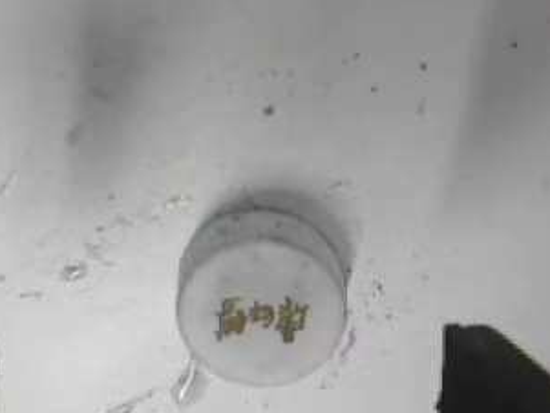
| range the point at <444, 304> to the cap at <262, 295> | 0.04 m |
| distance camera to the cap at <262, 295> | 0.15 m |
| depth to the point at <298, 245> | 0.14 m |
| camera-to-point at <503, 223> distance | 0.15 m |
